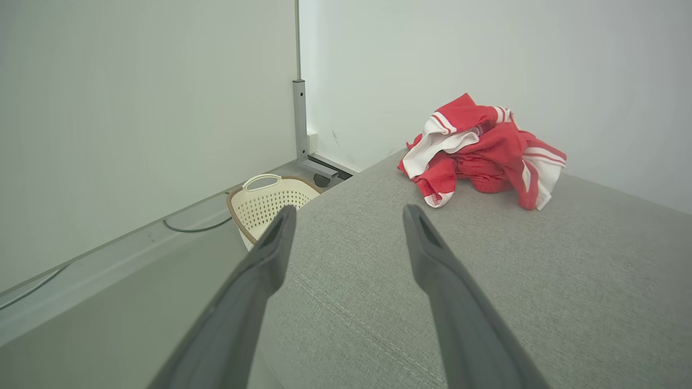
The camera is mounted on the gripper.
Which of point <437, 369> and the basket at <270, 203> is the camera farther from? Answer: The basket at <270, 203>.
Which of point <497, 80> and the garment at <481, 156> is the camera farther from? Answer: Point <497, 80>.
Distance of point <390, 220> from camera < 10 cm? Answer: No.
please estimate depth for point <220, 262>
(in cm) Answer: 71.6 cm.
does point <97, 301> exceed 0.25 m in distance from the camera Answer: Yes.
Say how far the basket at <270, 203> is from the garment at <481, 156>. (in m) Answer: 0.621 m.
